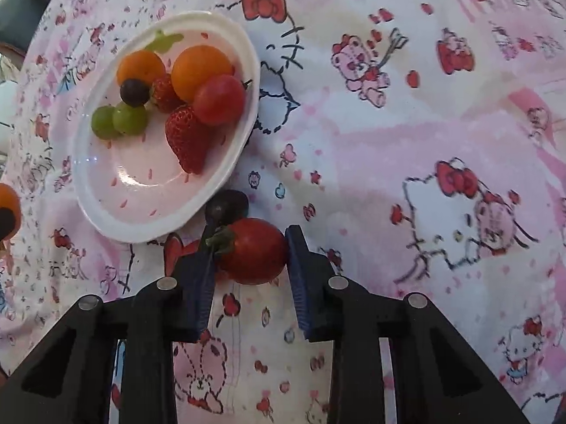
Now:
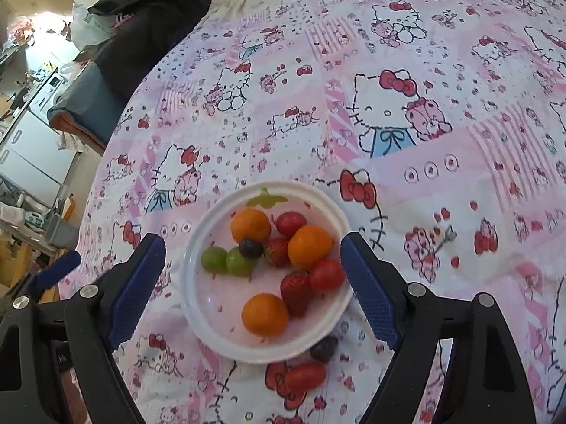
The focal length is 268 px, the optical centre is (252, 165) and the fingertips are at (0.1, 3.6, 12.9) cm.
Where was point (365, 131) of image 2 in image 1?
out of view
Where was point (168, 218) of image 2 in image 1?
[72, 96]
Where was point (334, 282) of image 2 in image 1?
[228, 110]
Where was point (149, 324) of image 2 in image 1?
[52, 218]
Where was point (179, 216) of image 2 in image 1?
[80, 90]
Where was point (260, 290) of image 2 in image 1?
[153, 148]
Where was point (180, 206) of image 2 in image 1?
[82, 79]
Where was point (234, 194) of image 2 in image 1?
[128, 45]
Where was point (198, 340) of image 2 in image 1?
[95, 227]
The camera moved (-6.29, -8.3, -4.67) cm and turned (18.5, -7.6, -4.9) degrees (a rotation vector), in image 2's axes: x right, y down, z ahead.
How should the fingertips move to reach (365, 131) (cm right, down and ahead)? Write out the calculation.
In image 1: out of view, so can't triangulate
Depth ~ 28.3 cm
Right of the camera ~ 12.8 cm
Down from the camera ~ -3.8 cm
From the fingertips = (right, down, depth) - fingertips = (12.8, -3.8, 28.3) - (0.1, 3.6, 12.9) = (12.7, -7.4, 15.4) cm
Would the fingertips close on that exact spot? no
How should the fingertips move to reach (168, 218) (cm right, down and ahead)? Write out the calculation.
In image 1: (72, 96)
Lens distortion: too large to triangulate
Depth ~ 36.2 cm
Right of the camera ~ -12.0 cm
Down from the camera ~ 7.5 cm
From the fingertips = (right, down, depth) - fingertips = (-12.0, 7.5, 36.2) - (0.1, 3.6, 12.9) = (-12.1, 3.9, 23.3) cm
Would the fingertips close on that exact spot? no
